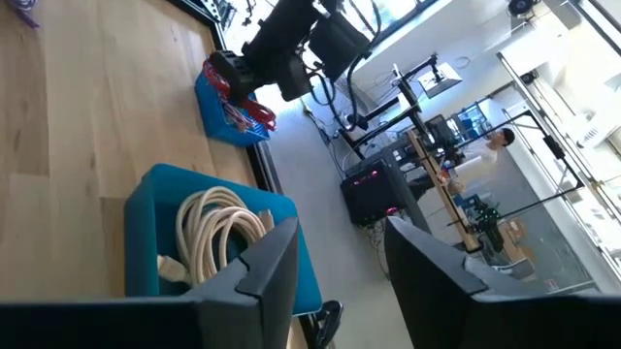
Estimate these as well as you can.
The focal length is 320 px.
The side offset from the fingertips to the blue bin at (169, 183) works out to 187 mm left.
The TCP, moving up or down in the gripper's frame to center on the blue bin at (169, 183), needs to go 85 mm down.
